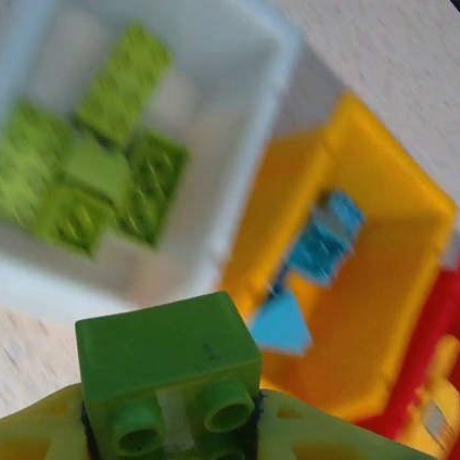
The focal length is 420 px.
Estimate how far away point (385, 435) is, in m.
0.255
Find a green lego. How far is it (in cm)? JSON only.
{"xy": [171, 369], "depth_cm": 7.8}
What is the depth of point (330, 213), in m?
0.300
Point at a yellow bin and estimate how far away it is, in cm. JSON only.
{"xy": [361, 319], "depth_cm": 27.7}
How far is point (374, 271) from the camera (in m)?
0.289
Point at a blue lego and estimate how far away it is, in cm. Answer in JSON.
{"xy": [278, 328], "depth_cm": 26.8}
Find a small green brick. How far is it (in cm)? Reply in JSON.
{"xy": [94, 168], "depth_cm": 21.4}
